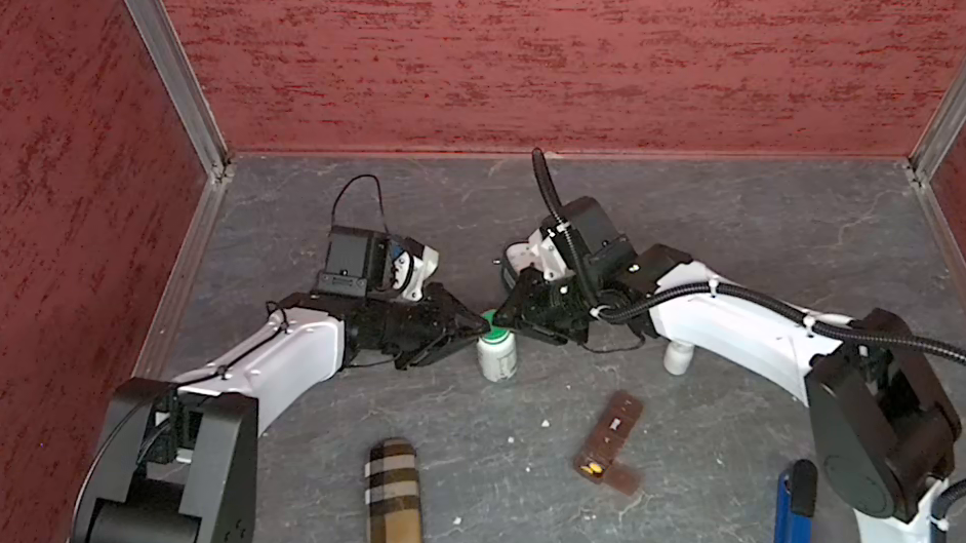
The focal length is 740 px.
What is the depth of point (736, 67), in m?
1.121
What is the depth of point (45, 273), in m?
0.853
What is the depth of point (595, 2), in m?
1.037
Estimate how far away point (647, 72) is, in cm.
112.8
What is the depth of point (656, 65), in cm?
112.3
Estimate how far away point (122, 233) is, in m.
1.015
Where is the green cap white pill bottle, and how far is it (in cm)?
(499, 358), 93.5 cm
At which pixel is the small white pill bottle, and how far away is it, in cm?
(677, 356), 96.6 cm
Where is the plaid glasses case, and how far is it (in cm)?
(394, 465), 87.4 cm
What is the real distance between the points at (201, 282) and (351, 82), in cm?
37.5
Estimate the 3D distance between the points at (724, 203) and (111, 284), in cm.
89.2
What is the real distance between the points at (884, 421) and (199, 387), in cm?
47.7
